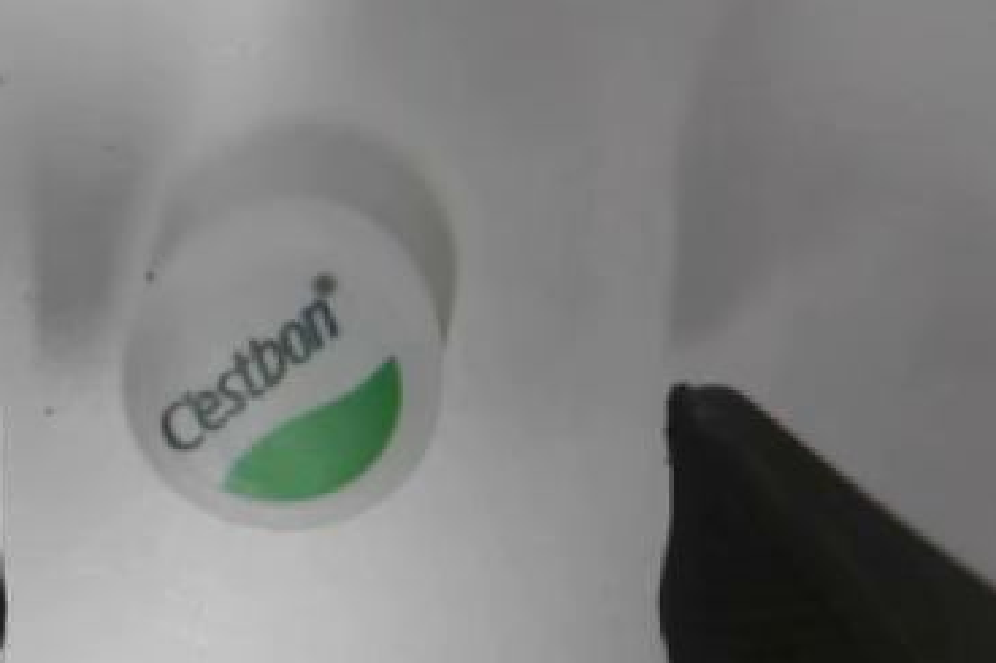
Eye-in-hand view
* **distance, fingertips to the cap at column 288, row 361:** 1.4 cm.
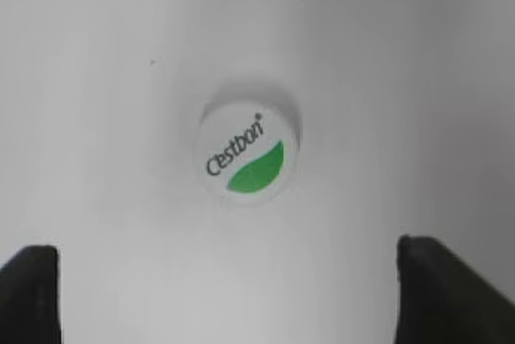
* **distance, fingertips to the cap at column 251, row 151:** 8.8 cm.
